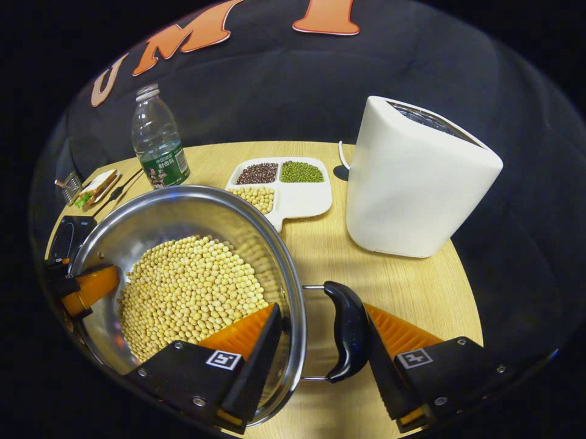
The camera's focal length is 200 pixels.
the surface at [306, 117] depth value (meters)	0.456
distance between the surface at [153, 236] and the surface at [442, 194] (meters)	0.321
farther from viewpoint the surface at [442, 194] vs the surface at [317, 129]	surface at [317, 129]
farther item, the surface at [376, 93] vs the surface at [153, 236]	surface at [376, 93]
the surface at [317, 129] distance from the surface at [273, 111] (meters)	0.128
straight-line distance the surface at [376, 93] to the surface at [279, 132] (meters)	0.277
